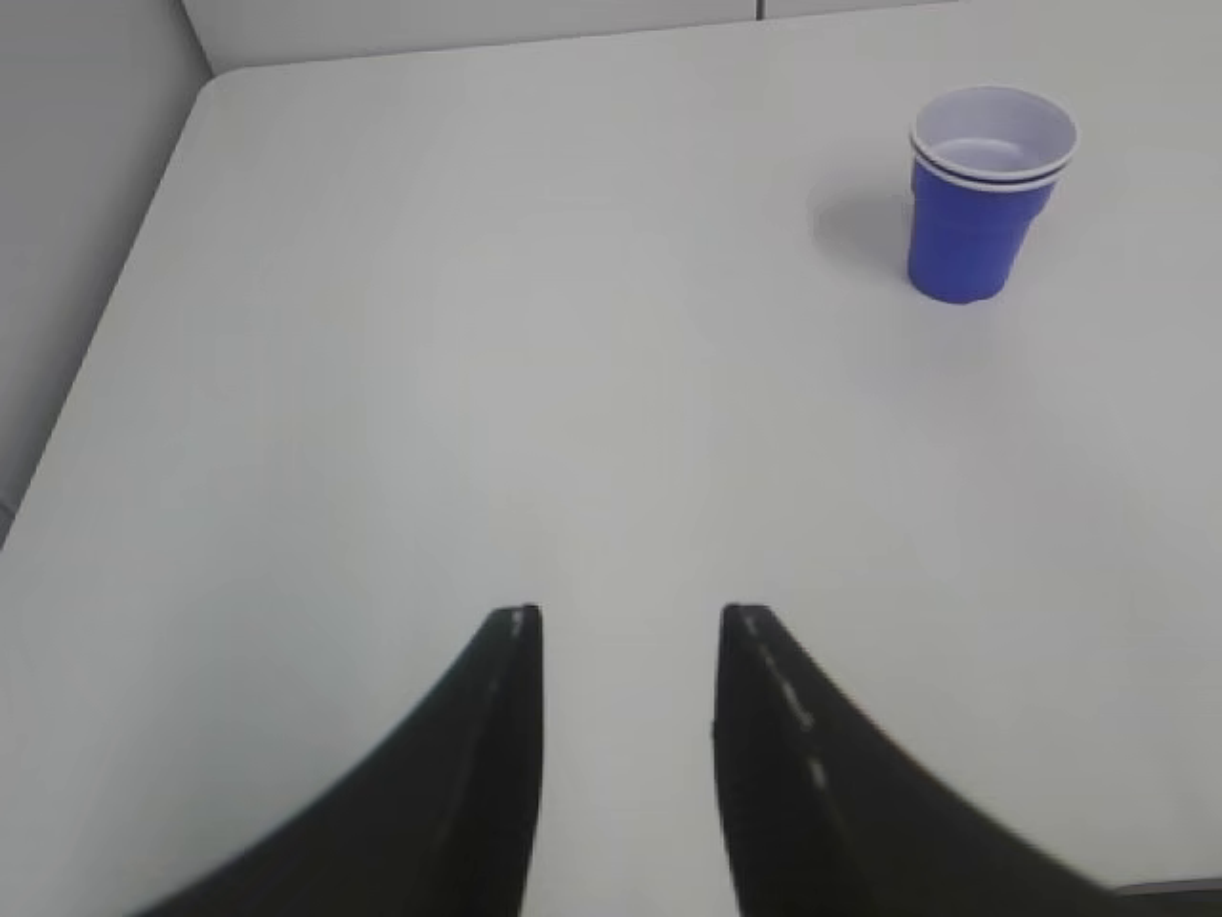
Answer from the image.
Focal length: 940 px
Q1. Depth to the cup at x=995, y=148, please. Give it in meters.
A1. Approximately 0.461 meters.

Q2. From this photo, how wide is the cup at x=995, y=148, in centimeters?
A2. That'd be about 6.1 centimeters.

